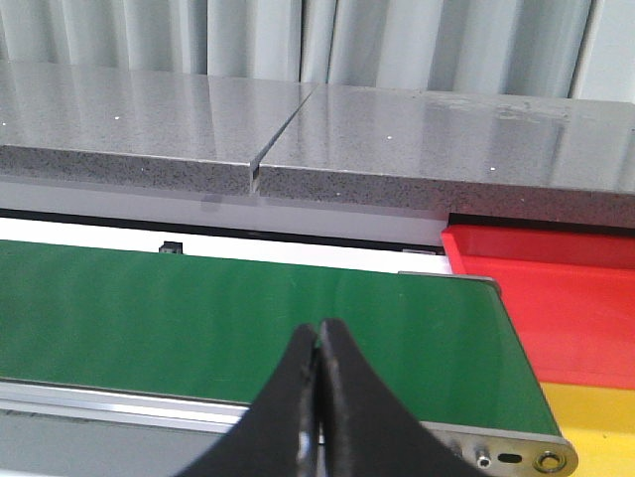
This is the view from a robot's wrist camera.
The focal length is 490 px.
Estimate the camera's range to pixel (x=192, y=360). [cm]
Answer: 28.6 cm.
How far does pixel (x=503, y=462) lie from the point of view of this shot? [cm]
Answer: 25.0 cm.
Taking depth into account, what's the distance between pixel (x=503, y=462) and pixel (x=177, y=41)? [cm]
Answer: 109.1 cm.
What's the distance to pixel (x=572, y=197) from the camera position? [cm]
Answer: 51.3 cm.
